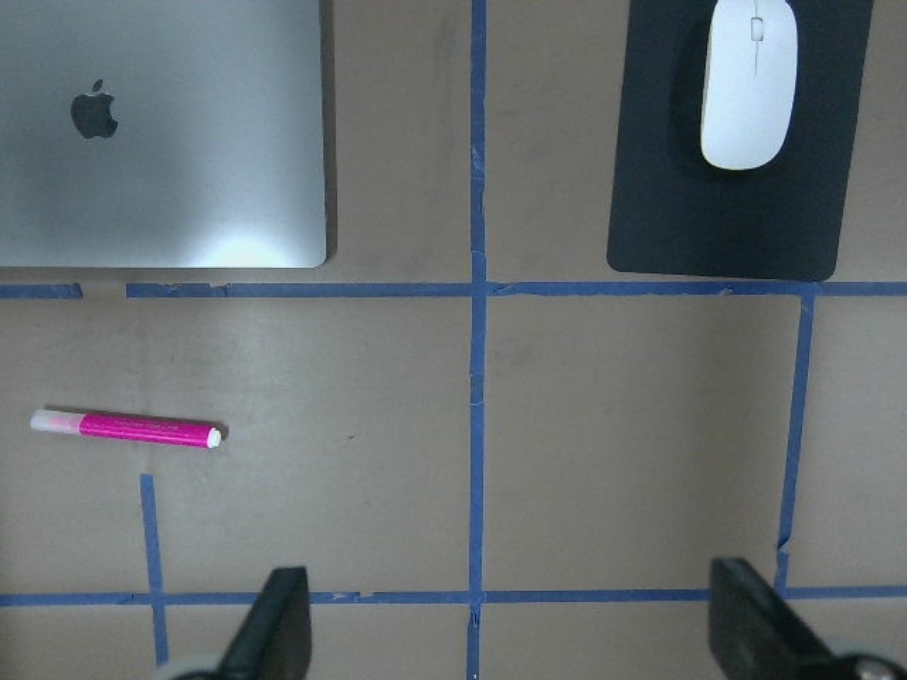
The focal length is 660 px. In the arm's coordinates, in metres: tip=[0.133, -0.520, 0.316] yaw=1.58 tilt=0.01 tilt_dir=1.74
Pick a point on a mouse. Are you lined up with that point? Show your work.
Mouse: at (751, 80)
Spot straight below the gripper: (469, 371)
Error right in the image ≈ 0.185 m
Error up in the image ≈ 0.191 m
Image right, in the arm's axes = (cos(yaw), sin(yaw)) = (cos(1.58), sin(1.58)) = (-0.009, 1.000)
Image up, in the arm's axes = (-sin(yaw), cos(yaw)) = (-1.000, -0.009)
Move = error right · image right + error up · image up = 0.185 · (-0.009, 1.000) + 0.191 · (-1.000, -0.009) = (-0.193, 0.183) m
Goal = tip + move = (0.133, -0.520) + (-0.193, 0.183) = (-0.060, -0.337) m
Distance to move = √((-0.193)² + 0.183²) = 0.266 m
Lined up (within 0.02 m)? 0.266 ≥ 0.02, so no
